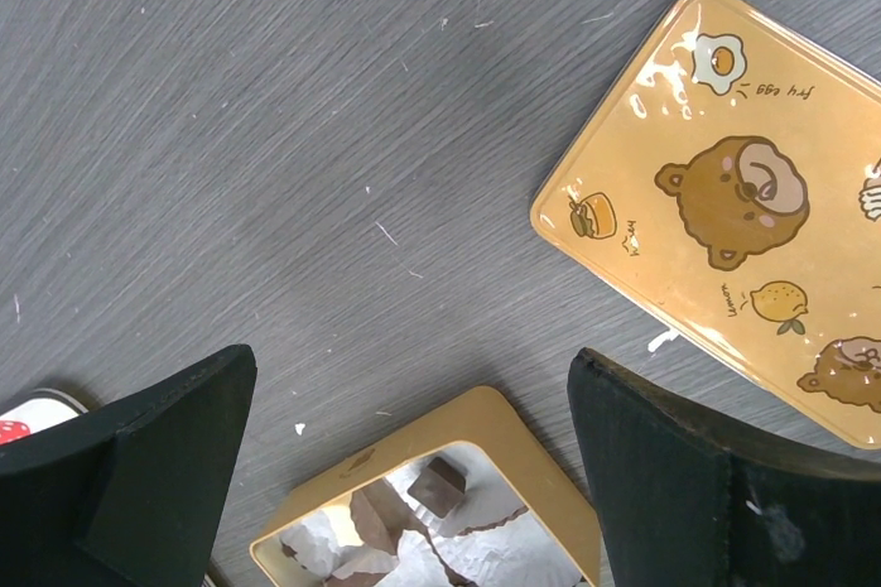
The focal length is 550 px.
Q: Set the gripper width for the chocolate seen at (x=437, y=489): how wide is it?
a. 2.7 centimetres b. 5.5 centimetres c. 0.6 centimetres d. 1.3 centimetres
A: a. 2.7 centimetres
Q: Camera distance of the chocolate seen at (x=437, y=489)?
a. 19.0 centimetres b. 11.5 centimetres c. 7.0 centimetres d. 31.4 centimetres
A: d. 31.4 centimetres
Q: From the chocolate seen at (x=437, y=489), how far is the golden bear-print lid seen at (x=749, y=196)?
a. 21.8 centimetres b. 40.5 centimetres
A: a. 21.8 centimetres
